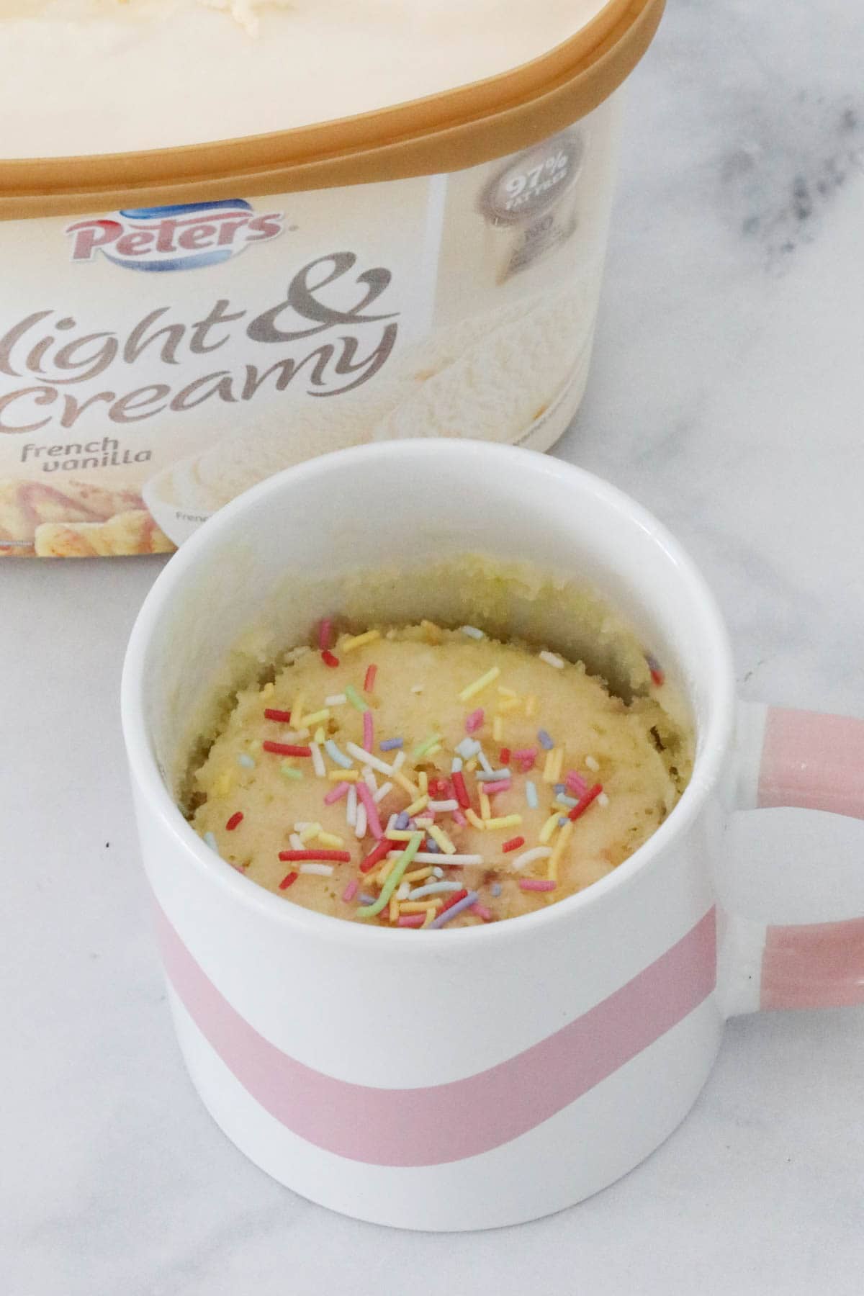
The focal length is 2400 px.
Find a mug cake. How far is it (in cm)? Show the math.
Position in the image: (433, 774)
Opposite edges: (188, 785), (690, 766)
Span in the image = sqrt((690 - 188)^2 + (785 - 766)^2) = 502 px
Real span ≈ 7.5 cm
Depth = focal length * real span / span in the image = 2400 * 7.5 / 502 = 35.9 cm
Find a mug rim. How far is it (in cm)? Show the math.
Position in the image: (348, 929)
Opposite edges: (121, 717), (732, 686)
Span in the image = sqrt((732 - 121)^2 + (717 - 686)^2) = 612 px
Real span ≈ 8.1 cm
Depth = focal length * real span / span in the image = 2400 * 8.1 / 612 = 31.8 cm
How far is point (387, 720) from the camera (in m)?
0.364
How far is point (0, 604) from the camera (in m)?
0.430
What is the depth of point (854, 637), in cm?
42.1
